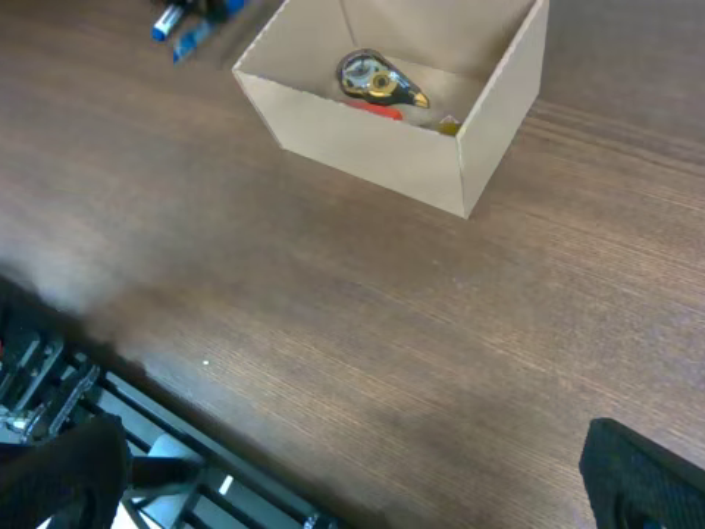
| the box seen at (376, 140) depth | 34 centimeters |
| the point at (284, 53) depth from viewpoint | 40 centimeters |
